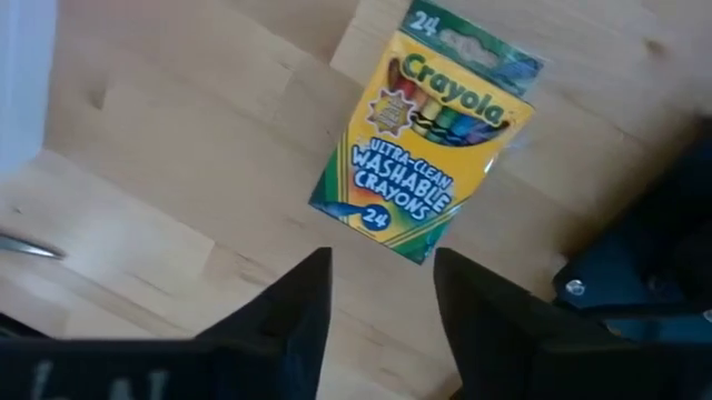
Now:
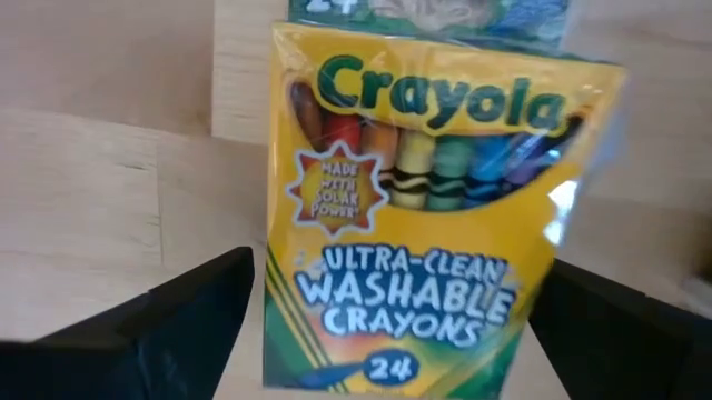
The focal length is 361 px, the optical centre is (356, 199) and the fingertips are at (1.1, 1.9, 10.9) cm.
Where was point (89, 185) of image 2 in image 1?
[254, 64]
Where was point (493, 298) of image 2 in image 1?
[439, 197]
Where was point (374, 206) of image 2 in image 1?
[403, 126]
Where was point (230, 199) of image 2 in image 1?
[326, 105]
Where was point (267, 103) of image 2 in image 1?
[377, 61]
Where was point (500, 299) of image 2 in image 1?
[442, 199]
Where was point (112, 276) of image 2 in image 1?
[242, 120]
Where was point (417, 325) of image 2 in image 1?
[398, 197]
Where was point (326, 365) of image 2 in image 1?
[345, 202]
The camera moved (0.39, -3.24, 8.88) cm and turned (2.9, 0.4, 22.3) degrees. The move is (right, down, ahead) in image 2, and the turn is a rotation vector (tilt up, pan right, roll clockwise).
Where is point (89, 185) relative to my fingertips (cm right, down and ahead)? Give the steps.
Same point in image 1: (254, 64)
Lens distortion: small
Corrected for the turn = (254, 64) rotated by (-2.9, -0.4, -22.3) degrees = (213, 132)
Parallax in x = 213 - 89 = 124 px
Pixels from centre = 213 - 356 = -143 px
Depth = (focal length · move right - pixels from centre · move ahead) / parallax = (361 · 0.39 - (-143) · 8.88) / 124 = (140.79 - (-1269.84)) / 124 = 1410.63 / 124 = 11.4 cm
Right of the camera = (x - centre x) · depth / focal length = (89 - 356) · 11.4 / 361 = -8.4 cm
Down from the camera = (y - centre y) · depth / focal length = (185 - 199) · 11.4 / 361 = -0.4 cm
Offset = (right, down, depth) - fingertips = (-8.4, -0.4, 11.4) - (1.1, 1.9, 10.9) = (-9.5, -2.3, 0.5) cm
Is that point where the fingertips would close? no
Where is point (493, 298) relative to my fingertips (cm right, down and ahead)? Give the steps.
Same point in image 1: (439, 197)
Lens distortion: small
Corrected for the turn = (439, 197) rotated by (-2.9, -0.4, -22.3) degrees = (433, 184)
Parallax in y = 184 - 298 = -114 px
Pixels from centre = 184 - 199 = -15 px
Depth = (focal length · move down - pixels from centre · move ahead) / parallax = (361 · (-3.24) - (-15) · 8.88) / (-114) = (-1169.64 - (-133.2)) / (-114) = -1036.44 / (-114) = 9.1 cm
Right of the camera = (x - centre x) · depth / focal length = (493 - 356) · 9.1 / 361 = 3.5 cm
Down from the camera = (y - centre y) · depth / focal length = (298 - 199) · 9.1 / 361 = 2.5 cm
Offset = (right, down, depth) - fingertips = (3.5, 2.5, 9.1) - (1.1, 1.9, 10.9) = (2.4, 0.6, -1.8) cm
Is that point where the fingertips would close? maybe
